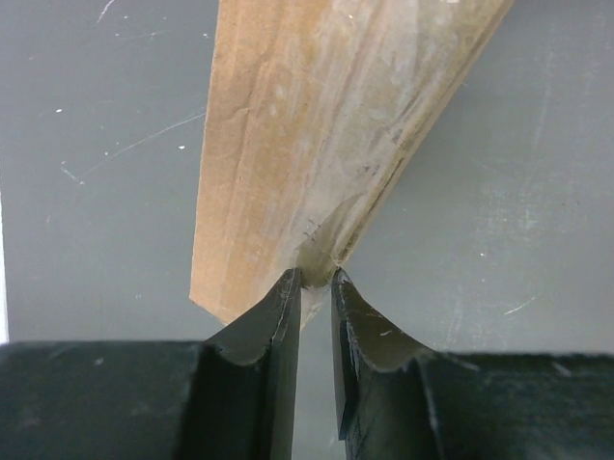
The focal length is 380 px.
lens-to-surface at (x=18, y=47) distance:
472 millimeters
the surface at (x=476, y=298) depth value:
310 millimeters
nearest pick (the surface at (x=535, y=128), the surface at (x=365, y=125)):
the surface at (x=365, y=125)
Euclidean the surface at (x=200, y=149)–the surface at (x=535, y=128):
305 millimeters
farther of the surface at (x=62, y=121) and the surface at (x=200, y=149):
the surface at (x=62, y=121)
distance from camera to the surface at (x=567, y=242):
283 millimeters
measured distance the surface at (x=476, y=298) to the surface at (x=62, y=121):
500 millimeters
